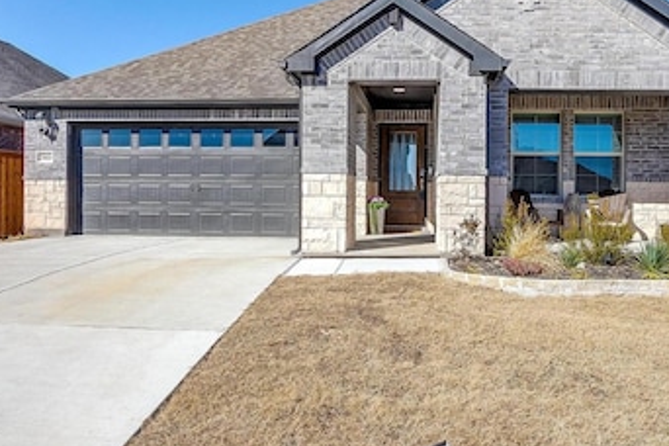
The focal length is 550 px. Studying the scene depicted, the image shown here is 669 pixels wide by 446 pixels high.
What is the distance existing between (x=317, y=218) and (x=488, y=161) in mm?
3214

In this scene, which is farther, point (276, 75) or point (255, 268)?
point (276, 75)

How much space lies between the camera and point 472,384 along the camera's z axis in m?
4.34

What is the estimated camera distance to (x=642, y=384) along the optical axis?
432 cm

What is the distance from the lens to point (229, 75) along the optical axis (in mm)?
13734

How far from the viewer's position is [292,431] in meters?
3.74

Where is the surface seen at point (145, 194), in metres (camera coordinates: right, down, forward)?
(-4.37, -0.70, 13.60)

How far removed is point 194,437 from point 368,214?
9.32 metres

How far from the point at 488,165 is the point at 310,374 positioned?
6.33m

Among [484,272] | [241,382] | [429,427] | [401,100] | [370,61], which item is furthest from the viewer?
[401,100]

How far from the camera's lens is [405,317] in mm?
5887

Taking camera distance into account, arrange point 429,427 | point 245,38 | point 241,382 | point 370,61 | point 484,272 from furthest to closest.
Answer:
1. point 245,38
2. point 370,61
3. point 484,272
4. point 241,382
5. point 429,427

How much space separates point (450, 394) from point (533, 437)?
0.73 meters

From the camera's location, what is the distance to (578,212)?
1106 cm

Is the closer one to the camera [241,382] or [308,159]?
[241,382]

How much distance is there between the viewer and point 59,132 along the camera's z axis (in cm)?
1362

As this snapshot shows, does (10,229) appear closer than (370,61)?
No

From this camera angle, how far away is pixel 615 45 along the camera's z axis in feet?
32.4

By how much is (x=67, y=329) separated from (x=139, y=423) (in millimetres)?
2275

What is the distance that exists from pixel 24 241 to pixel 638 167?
13.2 m

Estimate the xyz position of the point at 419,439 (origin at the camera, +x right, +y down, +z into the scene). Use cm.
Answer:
(57, 140, 362)

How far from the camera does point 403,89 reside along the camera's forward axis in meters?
10.4

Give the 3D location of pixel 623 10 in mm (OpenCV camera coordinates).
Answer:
(5479, -4031, 9820)
